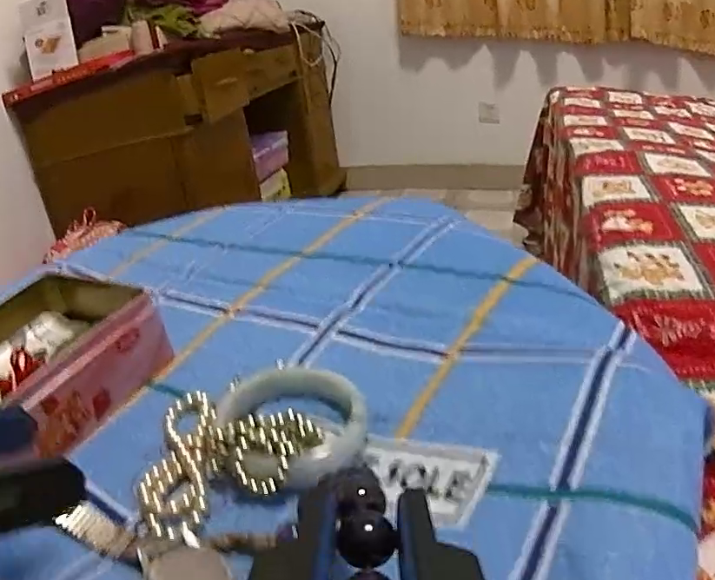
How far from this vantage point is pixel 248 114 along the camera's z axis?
1.91m

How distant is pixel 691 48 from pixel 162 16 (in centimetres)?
188.1

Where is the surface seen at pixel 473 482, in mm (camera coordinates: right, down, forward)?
(44, 72, 189)

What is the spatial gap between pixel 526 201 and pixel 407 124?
0.93 metres

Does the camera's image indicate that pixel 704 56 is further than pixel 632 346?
Yes

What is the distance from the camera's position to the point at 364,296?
1.082 feet

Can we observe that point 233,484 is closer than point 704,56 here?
Yes

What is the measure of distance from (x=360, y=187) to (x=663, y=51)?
147.3cm

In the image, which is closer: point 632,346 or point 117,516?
point 117,516

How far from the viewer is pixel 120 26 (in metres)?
1.30

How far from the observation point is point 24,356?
31.5 centimetres

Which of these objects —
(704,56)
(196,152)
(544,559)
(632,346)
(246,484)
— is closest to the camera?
(544,559)

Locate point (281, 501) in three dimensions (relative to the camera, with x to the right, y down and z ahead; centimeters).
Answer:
(-3.1, 8.6, 20.5)

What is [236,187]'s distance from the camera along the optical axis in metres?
1.46

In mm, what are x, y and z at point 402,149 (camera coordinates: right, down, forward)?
(196, -623, 2296)

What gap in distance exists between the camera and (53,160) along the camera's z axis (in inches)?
52.00

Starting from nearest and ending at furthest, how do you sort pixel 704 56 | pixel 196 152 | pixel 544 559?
pixel 544 559, pixel 196 152, pixel 704 56

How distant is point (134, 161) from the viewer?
126.7 centimetres

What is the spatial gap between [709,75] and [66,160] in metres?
2.34

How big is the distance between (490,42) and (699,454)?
6.983ft

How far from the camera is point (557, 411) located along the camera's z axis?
0.20 meters

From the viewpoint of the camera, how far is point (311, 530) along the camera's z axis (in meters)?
0.10

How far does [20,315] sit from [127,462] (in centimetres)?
19.9
